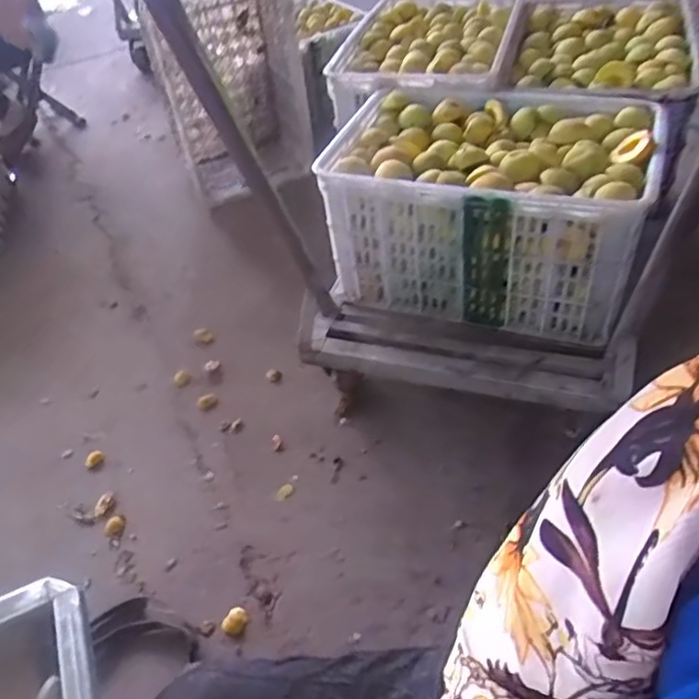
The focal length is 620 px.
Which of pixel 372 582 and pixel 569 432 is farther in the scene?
pixel 569 432

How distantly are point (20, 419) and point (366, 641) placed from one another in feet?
2.840

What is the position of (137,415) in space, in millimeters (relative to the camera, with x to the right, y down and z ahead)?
(-445, 138, 1303)

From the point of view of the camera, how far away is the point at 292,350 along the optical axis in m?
1.441

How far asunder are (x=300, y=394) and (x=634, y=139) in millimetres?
782

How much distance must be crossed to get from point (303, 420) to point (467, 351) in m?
0.356

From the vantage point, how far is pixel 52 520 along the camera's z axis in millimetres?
1083

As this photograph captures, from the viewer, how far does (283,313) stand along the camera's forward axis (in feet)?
4.802

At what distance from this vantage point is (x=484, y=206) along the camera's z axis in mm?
973

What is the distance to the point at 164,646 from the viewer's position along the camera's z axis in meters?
0.889

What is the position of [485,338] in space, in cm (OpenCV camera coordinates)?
(24.8, -1.9, 113.5)

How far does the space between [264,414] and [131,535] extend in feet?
1.127

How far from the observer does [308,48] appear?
223.7cm

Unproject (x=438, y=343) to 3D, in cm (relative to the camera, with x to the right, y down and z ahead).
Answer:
(16.5, -1.1, 115.5)

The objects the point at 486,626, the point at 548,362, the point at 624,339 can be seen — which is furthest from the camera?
the point at 548,362

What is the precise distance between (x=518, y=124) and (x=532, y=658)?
106.8cm

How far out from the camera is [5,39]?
6.608 feet

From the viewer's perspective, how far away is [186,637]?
0.901 meters

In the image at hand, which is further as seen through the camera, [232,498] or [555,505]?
[232,498]

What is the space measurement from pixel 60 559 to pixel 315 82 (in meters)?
1.631

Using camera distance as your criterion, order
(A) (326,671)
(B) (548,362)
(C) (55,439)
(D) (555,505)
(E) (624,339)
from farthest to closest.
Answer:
1. (C) (55,439)
2. (B) (548,362)
3. (E) (624,339)
4. (A) (326,671)
5. (D) (555,505)

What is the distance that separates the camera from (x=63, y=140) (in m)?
2.372

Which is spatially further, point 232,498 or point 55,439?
point 55,439
